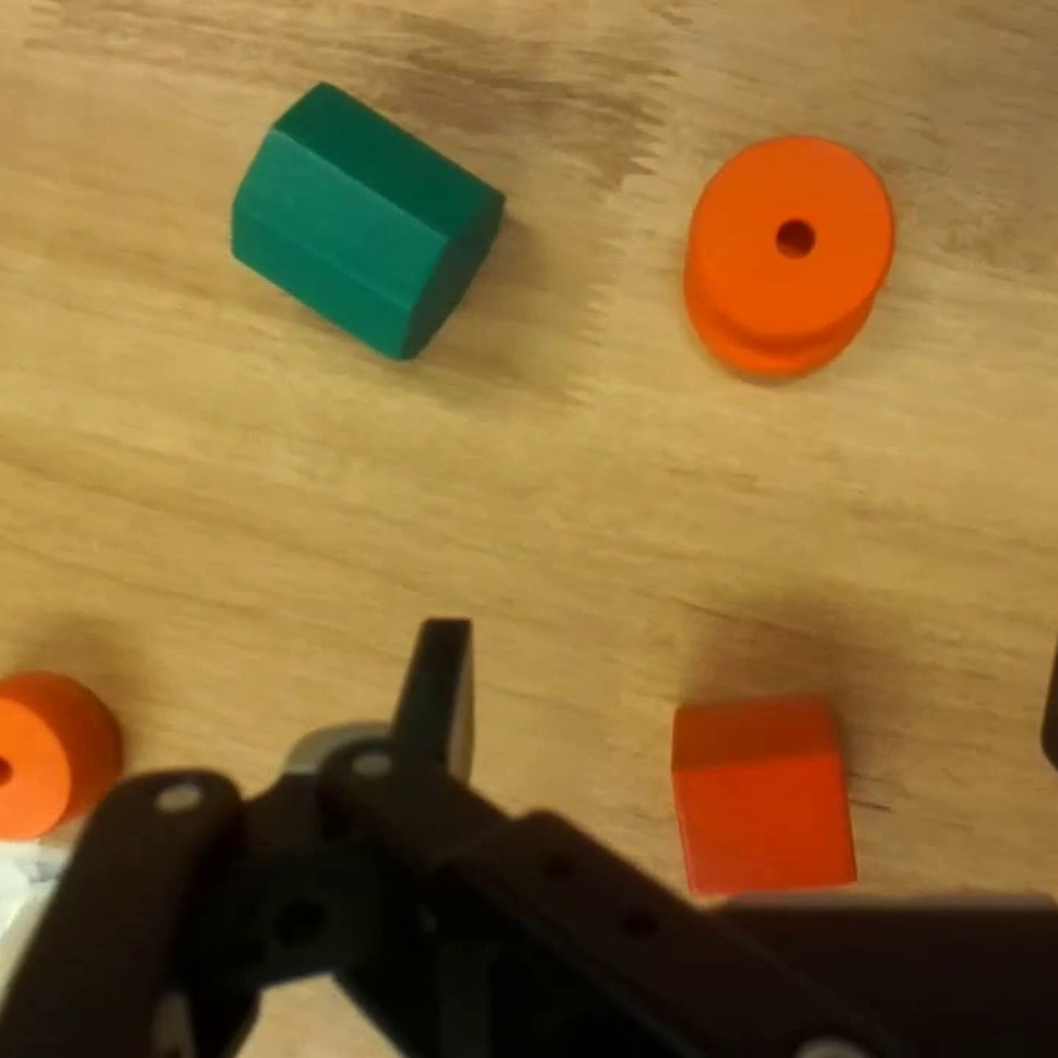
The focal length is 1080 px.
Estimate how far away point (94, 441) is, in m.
0.25
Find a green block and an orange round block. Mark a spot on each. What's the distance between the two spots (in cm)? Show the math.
Green block: at (366, 218), depth: about 19.0 cm
Orange round block: at (27, 736), depth: about 24.0 cm
Difference in the image plane: about 13.1 cm
Depth difference = 24.0 - 19.0 = 5.0 cm
Straight-line distance = sqrt(difference in the image plane^2 + depth difference^2) = sqrt(13.1^2 + 5.0^2) = 14.0 cm
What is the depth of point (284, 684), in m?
0.25
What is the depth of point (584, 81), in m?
0.22
